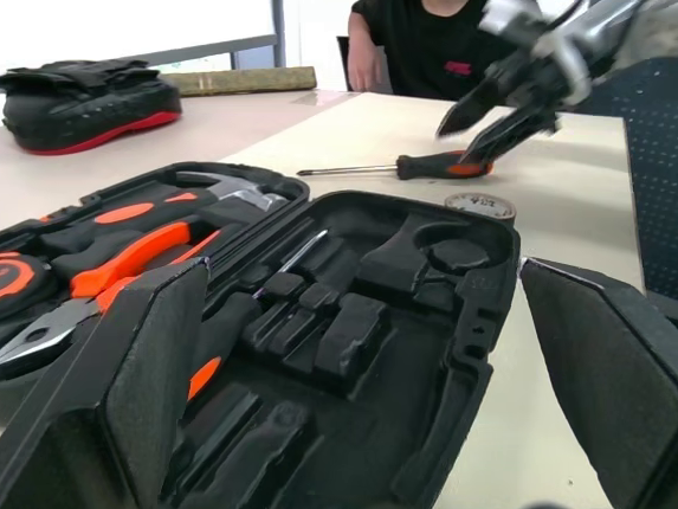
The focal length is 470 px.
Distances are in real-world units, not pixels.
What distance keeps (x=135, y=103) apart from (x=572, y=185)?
1.589 feet

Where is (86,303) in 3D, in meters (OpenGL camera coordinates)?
(-0.124, -0.024, -0.226)

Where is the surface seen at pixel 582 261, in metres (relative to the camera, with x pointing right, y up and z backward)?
(0.161, -0.004, -0.310)

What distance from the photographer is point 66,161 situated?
48.8 cm

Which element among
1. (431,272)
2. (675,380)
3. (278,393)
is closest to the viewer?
(675,380)

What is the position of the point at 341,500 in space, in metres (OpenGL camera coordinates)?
(0.001, -0.084, -0.160)

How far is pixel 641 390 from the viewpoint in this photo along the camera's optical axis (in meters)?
0.07

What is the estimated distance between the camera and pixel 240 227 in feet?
0.95

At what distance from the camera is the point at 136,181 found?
0.35m

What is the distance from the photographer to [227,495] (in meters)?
0.15

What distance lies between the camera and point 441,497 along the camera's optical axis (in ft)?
0.54

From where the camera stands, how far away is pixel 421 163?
43.4 cm

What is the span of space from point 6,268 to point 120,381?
0.23 meters

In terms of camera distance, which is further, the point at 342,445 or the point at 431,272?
the point at 431,272

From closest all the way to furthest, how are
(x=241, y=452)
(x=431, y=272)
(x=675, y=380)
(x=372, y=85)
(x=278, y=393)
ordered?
(x=675, y=380) → (x=241, y=452) → (x=278, y=393) → (x=431, y=272) → (x=372, y=85)

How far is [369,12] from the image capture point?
3.216 ft

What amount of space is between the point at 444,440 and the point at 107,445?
0.13 m

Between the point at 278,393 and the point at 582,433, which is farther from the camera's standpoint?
the point at 278,393

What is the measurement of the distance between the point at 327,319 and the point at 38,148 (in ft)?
1.46

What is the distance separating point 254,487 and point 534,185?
36.0cm

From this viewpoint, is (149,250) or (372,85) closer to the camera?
(149,250)

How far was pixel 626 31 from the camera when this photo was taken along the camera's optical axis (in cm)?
34.5

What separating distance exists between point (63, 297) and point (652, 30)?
0.43m
